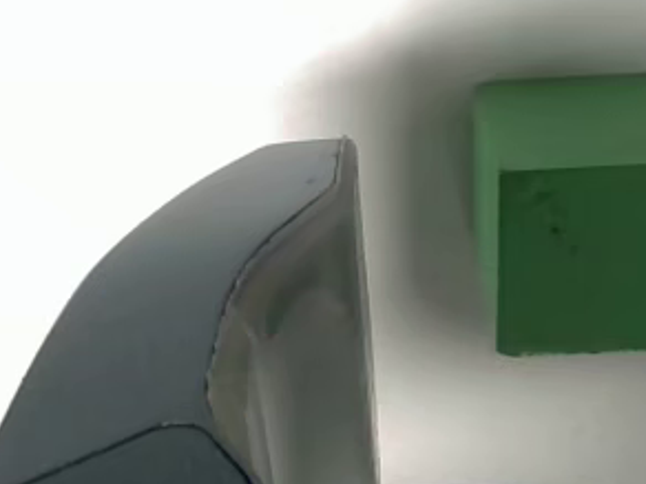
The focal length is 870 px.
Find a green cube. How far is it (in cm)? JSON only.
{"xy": [600, 215], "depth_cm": 14.5}
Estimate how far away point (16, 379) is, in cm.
22.0
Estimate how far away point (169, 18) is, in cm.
17.0
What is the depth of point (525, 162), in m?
0.14
